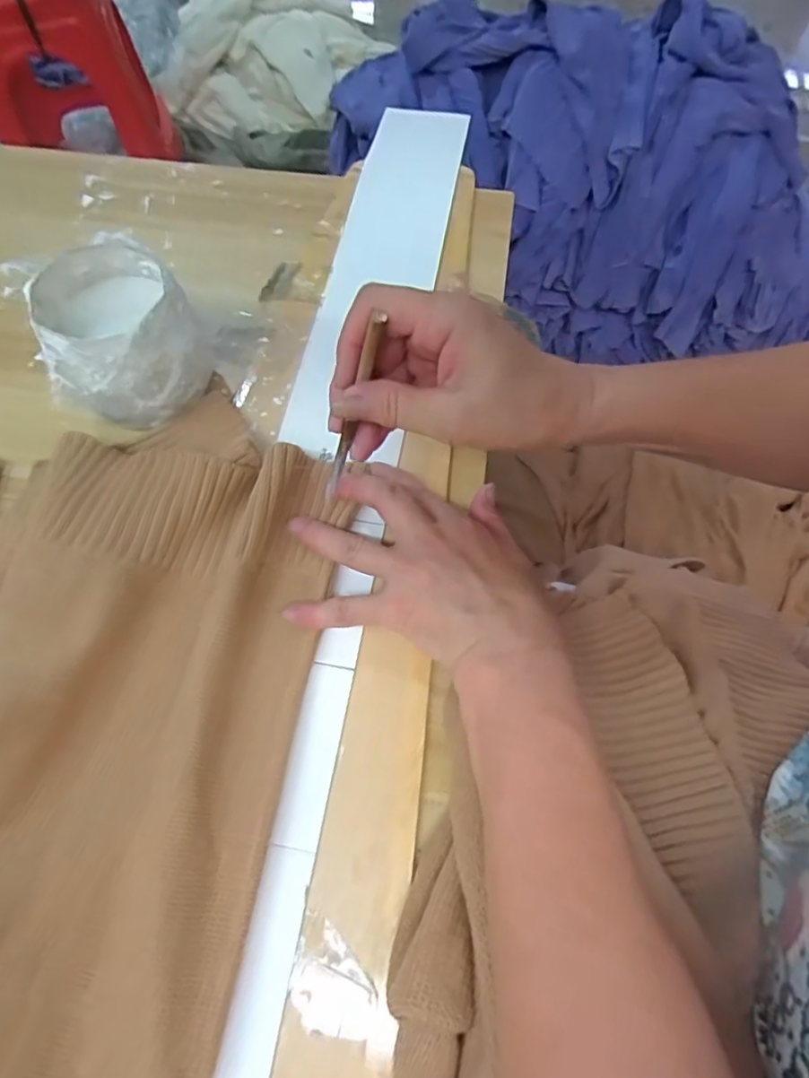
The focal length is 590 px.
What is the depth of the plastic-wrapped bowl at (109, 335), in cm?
35.2
